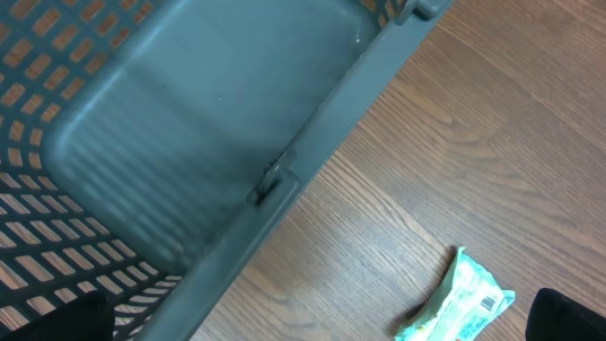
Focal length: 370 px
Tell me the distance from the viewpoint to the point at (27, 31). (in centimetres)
30.6
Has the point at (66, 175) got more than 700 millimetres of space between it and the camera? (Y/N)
N
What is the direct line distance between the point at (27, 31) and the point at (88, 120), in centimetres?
11.9
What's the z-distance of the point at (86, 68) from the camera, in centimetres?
38.6
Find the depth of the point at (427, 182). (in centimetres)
42.3
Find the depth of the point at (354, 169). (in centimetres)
42.6
